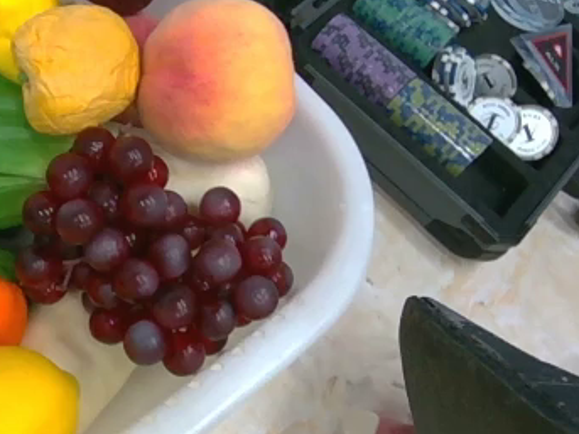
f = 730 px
**Question:** I'd like to know the distance between pixel 117,93 and pixel 297,41. (Unit: mm) Reply in plain English.
**Answer:** My estimate is 217 millimeters.

**Question:** distance camera pixel 167,130
(Unit: mm) Reply in plain English.
**Answer:** 333 millimeters from the camera.

**Question:** distance camera pixel 301,59
(Unit: mm) Reply in plain English.
**Answer:** Its depth is about 508 millimeters.

**Question:** Could you tell me how far apart pixel 34,431 and pixel 167,130 really are (mm)? Reply in plain English.
**Answer:** It's about 144 millimeters.

**Question:** Tell me the distance between the camera and pixel 34,431. (Unit: mm) Reply in plain English.
**Answer:** Close to 279 millimeters.

**Question:** Please determine how far apart pixel 301,59 and pixel 557,274 are. (Unit: mm) Reply in plain English.
**Answer:** Roughly 245 millimeters.

**Question:** depth from camera for pixel 53,271
(Unit: mm) Reply in plain English.
**Answer:** Depth: 324 millimeters.

**Question:** Estimate how far from the lens pixel 117,93 is. (Unit: mm) Reply in plain English.
**Answer:** Roughly 324 millimeters.

